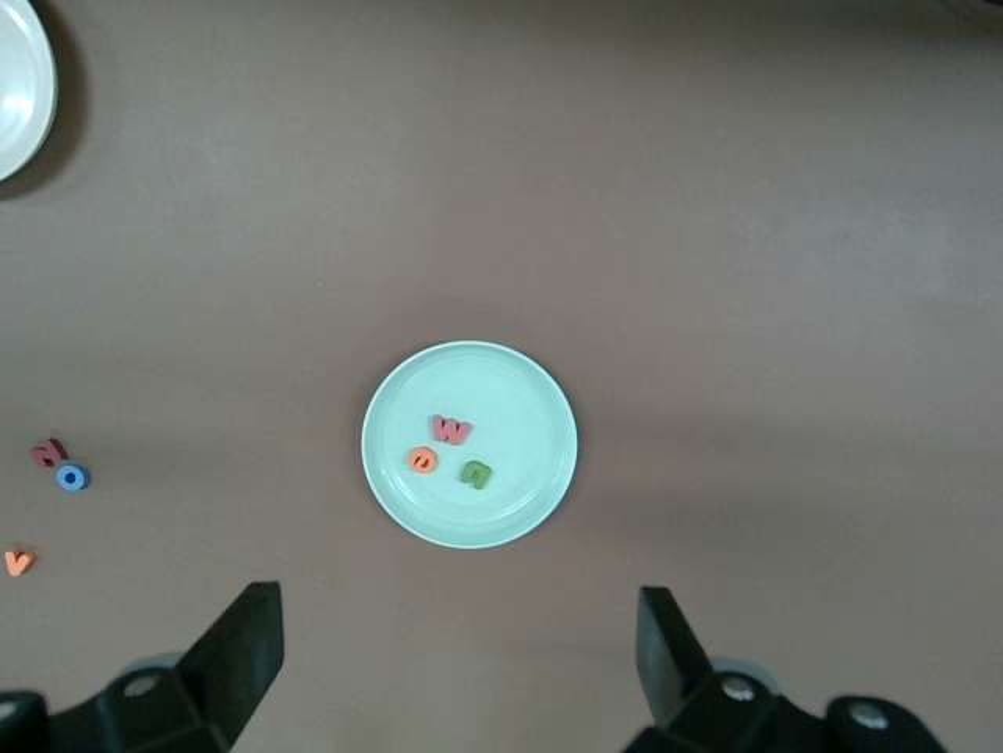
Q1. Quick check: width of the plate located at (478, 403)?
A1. 198 millimeters

